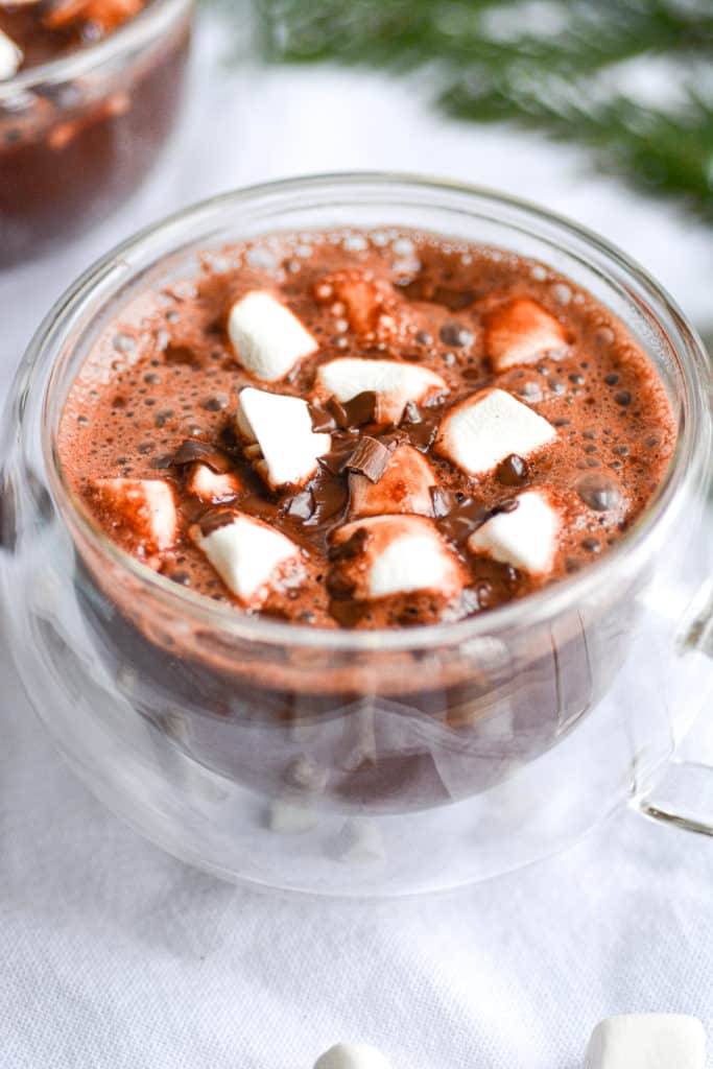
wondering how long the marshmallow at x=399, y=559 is Estimated 1.5 cm.
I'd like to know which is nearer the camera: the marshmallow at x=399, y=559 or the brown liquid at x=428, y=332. The marshmallow sits closer.
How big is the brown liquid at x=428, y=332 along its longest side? Best guess, 8.1 cm.
